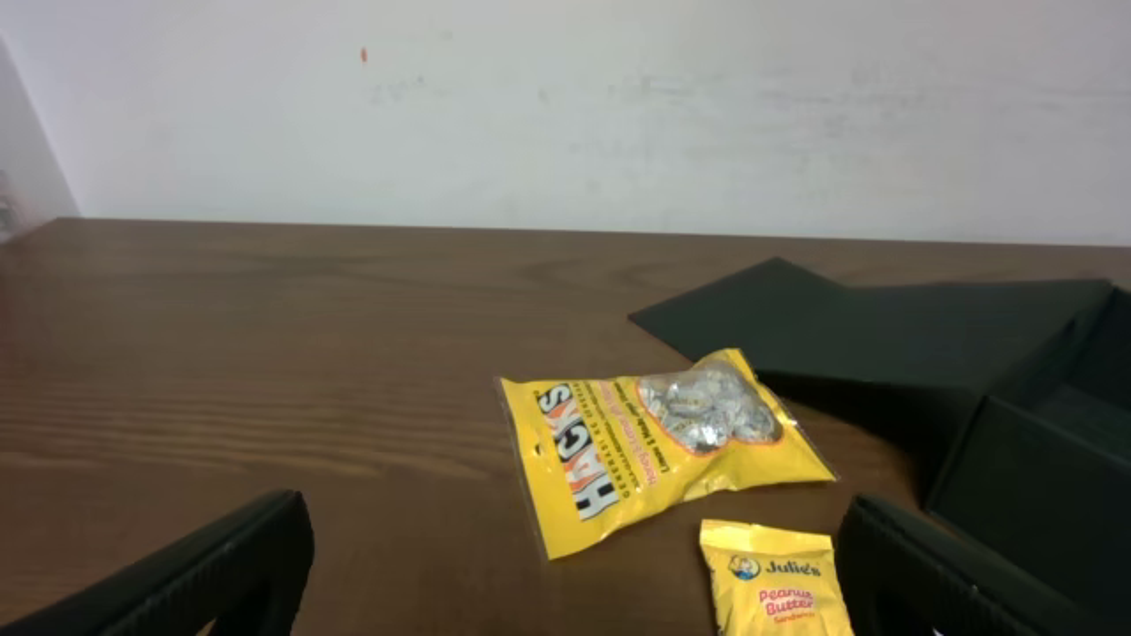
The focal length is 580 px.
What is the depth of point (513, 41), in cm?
54.1
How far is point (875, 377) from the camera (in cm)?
32.8
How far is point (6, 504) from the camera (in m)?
0.29
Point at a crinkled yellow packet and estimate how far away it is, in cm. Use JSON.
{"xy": [633, 444], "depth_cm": 30.0}
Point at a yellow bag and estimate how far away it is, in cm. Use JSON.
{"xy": [774, 585], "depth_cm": 24.2}
